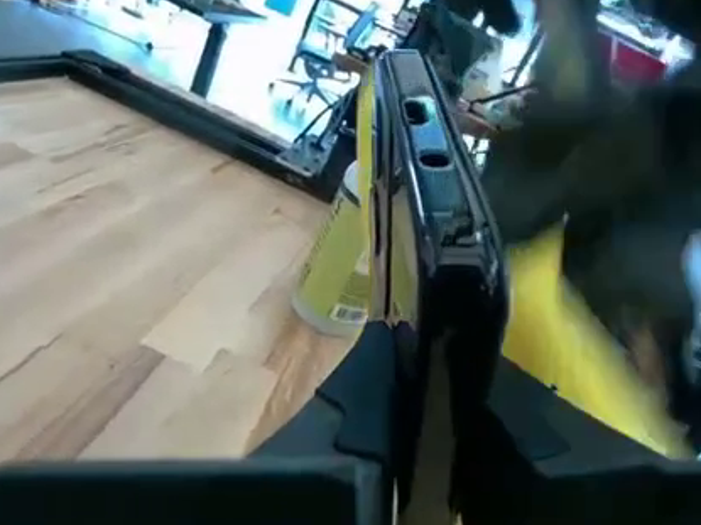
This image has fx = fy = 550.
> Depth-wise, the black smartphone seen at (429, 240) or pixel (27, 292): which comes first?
The black smartphone seen at (429, 240), by the look of it.
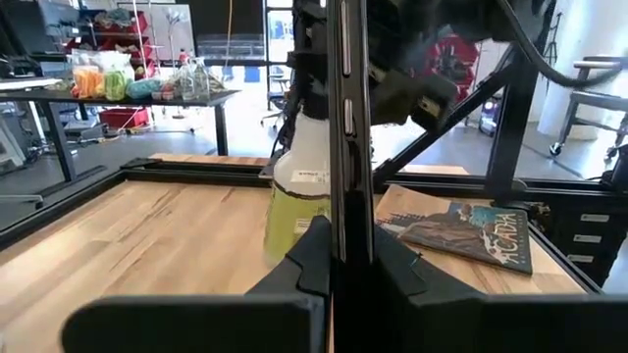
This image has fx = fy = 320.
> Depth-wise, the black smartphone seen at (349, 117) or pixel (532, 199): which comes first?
The black smartphone seen at (349, 117), by the look of it.
